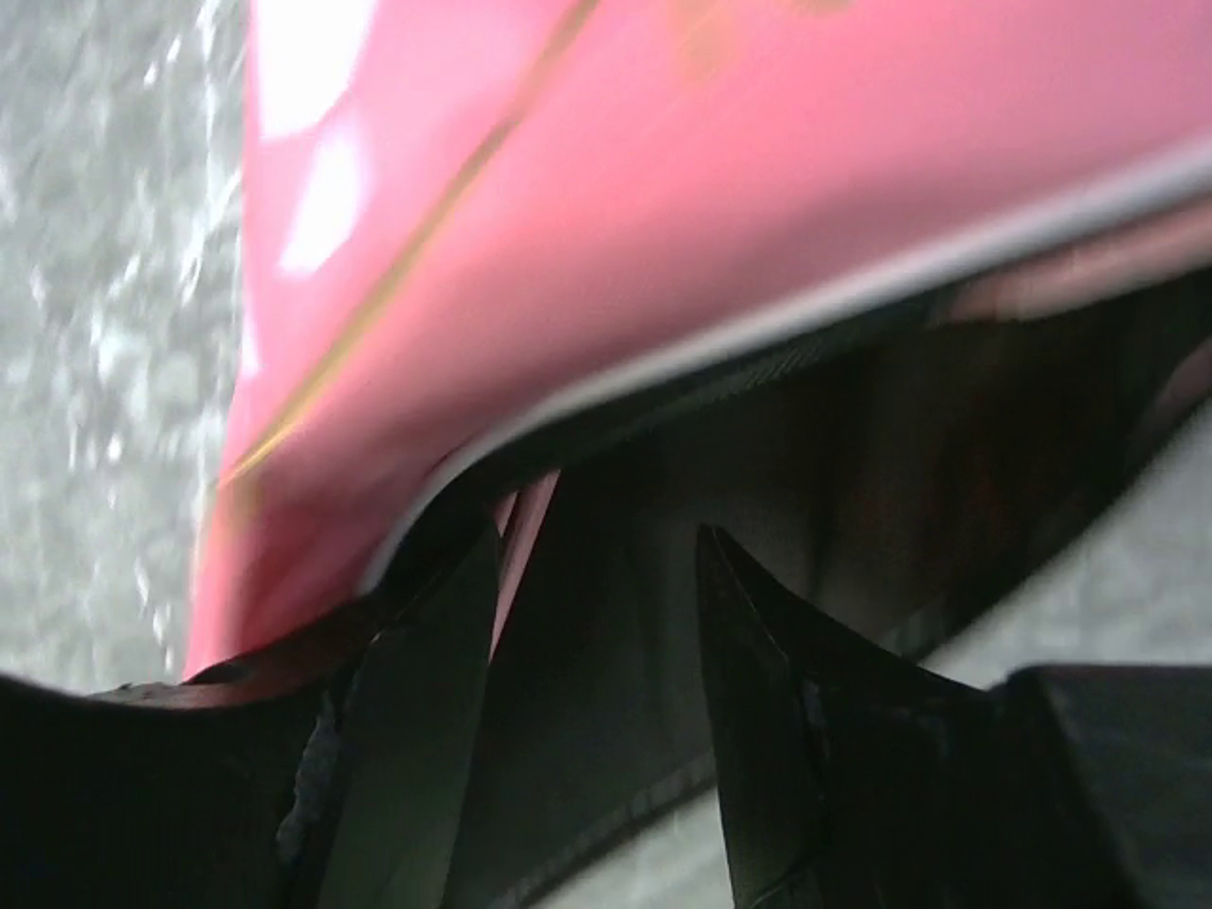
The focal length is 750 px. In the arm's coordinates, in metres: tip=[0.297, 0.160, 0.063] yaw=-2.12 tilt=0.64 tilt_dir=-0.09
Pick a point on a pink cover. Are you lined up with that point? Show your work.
Pink cover: at (506, 197)
Where the gripper would land if it went straight down: (661, 465)
Error right in the image ≈ -0.025 m
Error up in the image ≈ 0.066 m
Image right, in the arm's axes = (cos(yaw), sin(yaw)) = (cos(-2.12), sin(-2.12)) = (-0.522, -0.853)
Image up, in the arm's axes = (-sin(yaw), cos(yaw)) = (0.853, -0.522)
Move = error right × image right + error up × image up = -0.025 × (-0.522, -0.853) + 0.066 × (0.853, -0.522) = (0.069, -0.013) m
Target = tip + move = (0.297, 0.160) + (0.069, -0.013) = (0.366, 0.147) m
Length of the move = √(0.069² + (-0.013)²) = 0.070 m
Lined up (within 0.02 m)? 0.070 ≥ 0.02, so no
